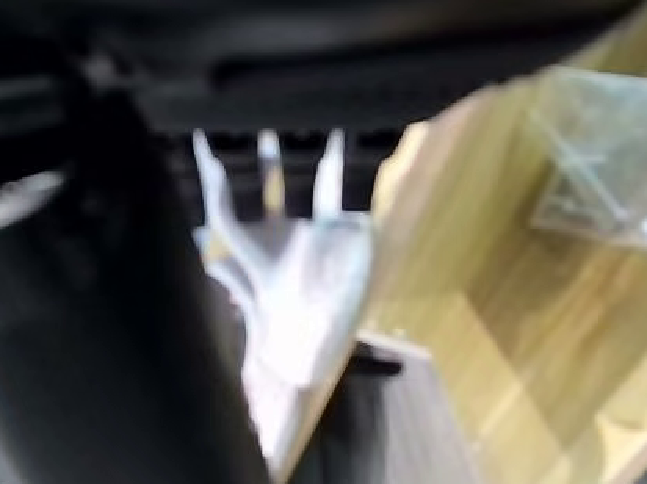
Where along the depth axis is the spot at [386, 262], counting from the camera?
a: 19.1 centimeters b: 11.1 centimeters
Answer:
a
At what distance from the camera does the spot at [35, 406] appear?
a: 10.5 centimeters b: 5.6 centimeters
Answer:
b
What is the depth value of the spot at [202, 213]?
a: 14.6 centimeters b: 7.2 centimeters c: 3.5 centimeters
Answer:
a
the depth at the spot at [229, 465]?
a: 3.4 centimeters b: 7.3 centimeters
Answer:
b
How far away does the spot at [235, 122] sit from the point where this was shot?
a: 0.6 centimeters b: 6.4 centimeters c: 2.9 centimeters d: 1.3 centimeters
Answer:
b
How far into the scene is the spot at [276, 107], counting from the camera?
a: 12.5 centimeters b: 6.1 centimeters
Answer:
b
